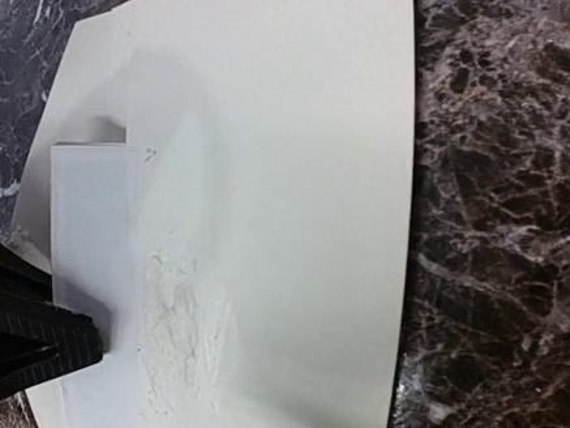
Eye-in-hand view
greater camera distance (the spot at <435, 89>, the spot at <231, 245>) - The spot at <231, 245>
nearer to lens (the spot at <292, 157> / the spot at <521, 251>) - The spot at <521, 251>
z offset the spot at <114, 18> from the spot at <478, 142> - 6.9 cm
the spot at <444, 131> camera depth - 9.1 cm
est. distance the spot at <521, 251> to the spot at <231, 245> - 7.2 cm
